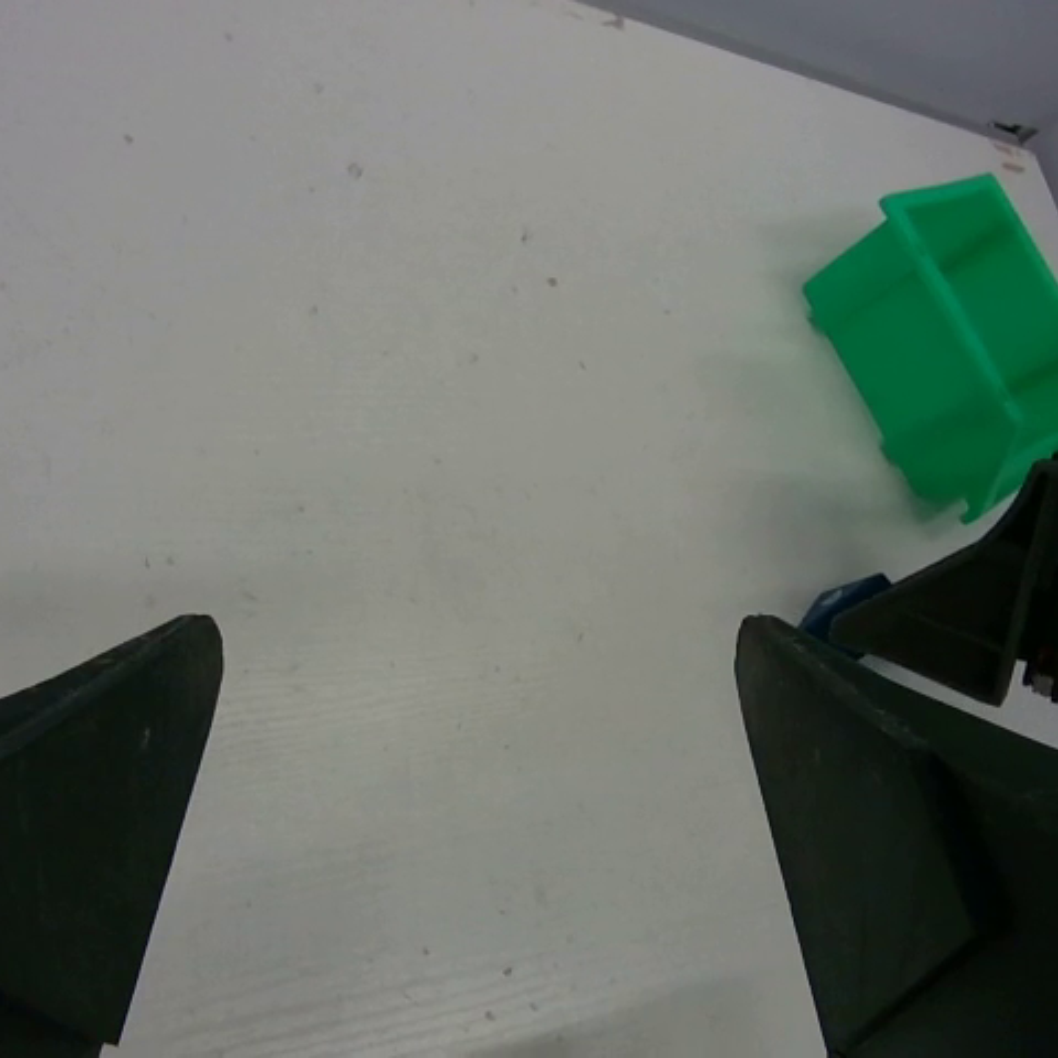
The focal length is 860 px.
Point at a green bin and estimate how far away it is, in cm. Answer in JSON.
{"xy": [946, 314], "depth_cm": 46.3}
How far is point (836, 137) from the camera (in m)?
0.618
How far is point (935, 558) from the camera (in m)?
0.507
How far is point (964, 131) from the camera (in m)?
0.718
